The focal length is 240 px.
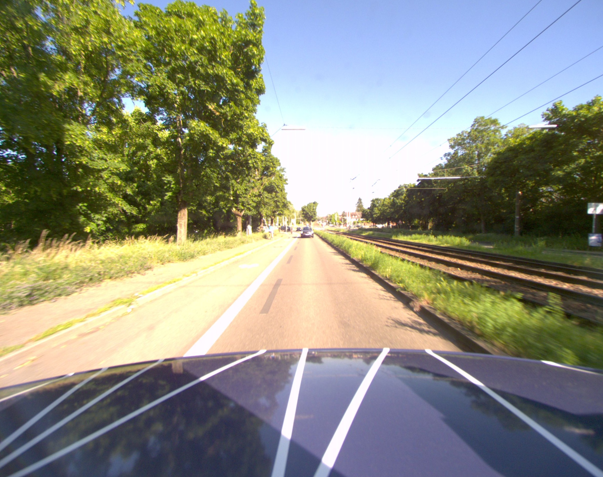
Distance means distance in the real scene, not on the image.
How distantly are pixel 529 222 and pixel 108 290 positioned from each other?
3678 centimetres

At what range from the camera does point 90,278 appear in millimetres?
5981

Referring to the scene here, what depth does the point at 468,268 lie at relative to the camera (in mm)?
9225

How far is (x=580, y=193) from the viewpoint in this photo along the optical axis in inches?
769

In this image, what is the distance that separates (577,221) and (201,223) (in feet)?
123

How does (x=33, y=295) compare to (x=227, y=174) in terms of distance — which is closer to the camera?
(x=33, y=295)

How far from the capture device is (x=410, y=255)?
13.3 metres

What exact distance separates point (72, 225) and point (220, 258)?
662 cm

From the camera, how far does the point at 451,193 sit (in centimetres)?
3176

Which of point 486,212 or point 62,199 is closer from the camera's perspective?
point 62,199

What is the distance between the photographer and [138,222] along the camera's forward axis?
20438 mm

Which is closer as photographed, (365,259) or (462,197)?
(365,259)

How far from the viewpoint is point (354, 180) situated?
82.2 feet

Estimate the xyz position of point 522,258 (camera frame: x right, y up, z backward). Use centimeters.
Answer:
(1005, -88, -1074)

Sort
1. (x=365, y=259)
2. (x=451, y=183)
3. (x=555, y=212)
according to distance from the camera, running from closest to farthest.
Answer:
1. (x=365, y=259)
2. (x=555, y=212)
3. (x=451, y=183)

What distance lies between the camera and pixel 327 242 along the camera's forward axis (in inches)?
905

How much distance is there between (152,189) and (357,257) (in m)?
20.2

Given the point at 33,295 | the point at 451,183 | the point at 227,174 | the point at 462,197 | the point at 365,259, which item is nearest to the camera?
the point at 33,295

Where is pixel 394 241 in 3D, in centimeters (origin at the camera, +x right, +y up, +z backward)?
(941, -29, -2417)

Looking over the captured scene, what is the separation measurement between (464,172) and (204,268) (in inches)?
1300

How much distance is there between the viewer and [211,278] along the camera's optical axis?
8.45 metres

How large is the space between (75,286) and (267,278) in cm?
482

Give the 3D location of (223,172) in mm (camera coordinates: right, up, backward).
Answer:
(-4895, 4154, -14927)
